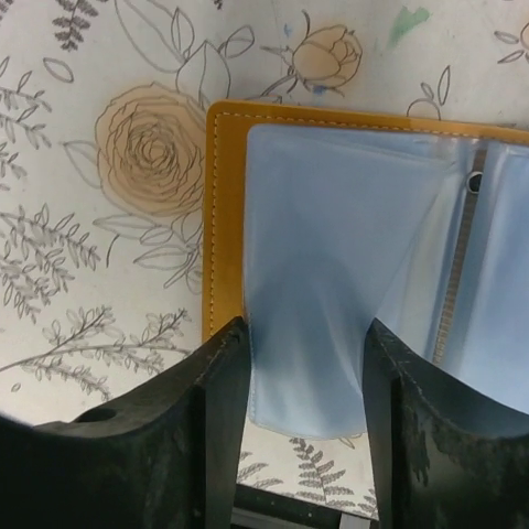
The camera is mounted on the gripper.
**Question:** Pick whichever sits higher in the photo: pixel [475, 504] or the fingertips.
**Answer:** The fingertips are higher in the photo.

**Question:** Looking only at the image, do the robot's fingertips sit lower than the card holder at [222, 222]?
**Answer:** Yes.

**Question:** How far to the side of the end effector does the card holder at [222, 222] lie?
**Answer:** Something like 1.0 inches to the left.

